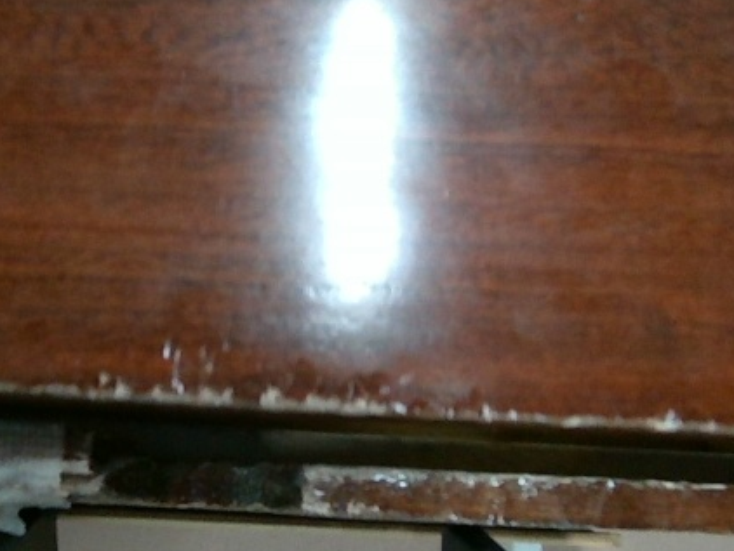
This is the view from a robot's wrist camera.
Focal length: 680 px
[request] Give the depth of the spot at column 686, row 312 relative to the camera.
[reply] Approximately 129 mm.
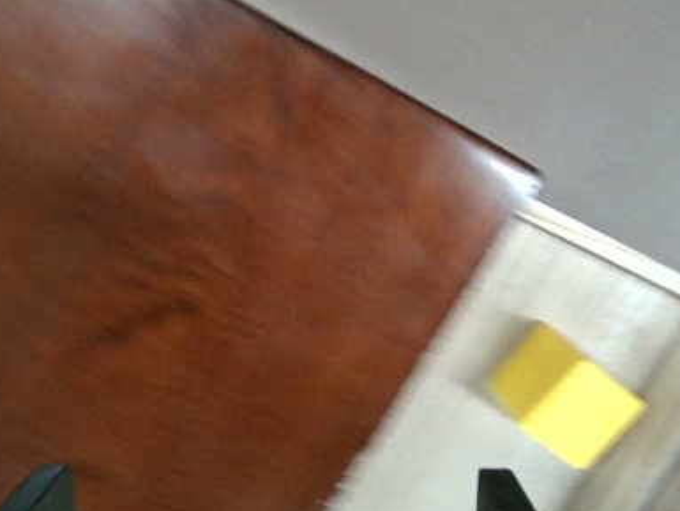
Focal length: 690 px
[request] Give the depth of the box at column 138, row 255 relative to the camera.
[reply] Approximately 274 mm.
